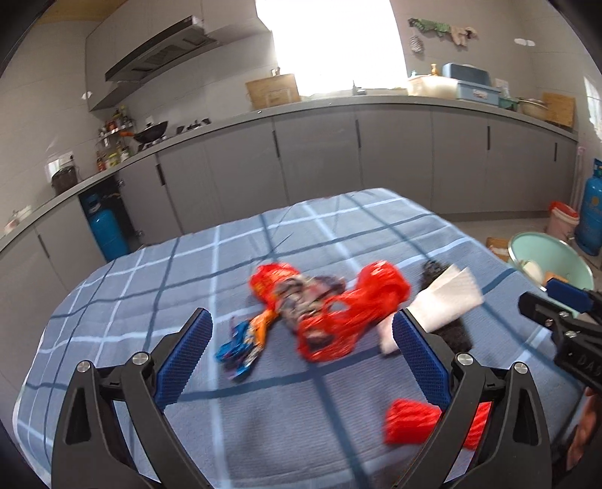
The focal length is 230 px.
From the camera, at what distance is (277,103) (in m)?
1.379

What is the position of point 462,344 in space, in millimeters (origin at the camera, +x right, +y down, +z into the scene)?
(148, 90, 162)

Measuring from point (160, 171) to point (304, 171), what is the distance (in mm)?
950

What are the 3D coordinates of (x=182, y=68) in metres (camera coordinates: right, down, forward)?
(-1.002, -1.505, 1.324)

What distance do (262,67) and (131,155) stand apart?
1.416 metres

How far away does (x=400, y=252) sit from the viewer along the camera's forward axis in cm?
32.9

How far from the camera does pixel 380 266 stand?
0.232m

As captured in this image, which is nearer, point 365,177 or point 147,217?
point 365,177

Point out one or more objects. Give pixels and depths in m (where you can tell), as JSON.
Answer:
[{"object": "white paper napkin", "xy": [447, 296], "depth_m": 0.184}, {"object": "red net bag", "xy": [353, 312]}, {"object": "blue checked tablecloth", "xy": [263, 432], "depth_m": 0.147}]

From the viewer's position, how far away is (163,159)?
4.039ft

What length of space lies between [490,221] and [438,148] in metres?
0.673

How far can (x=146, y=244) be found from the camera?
63.41 inches

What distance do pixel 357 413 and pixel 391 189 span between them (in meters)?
1.240

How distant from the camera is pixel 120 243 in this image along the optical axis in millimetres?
1410

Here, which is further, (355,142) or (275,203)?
(275,203)

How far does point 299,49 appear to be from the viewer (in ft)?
4.047

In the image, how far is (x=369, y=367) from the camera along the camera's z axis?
190mm

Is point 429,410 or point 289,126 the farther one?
point 289,126
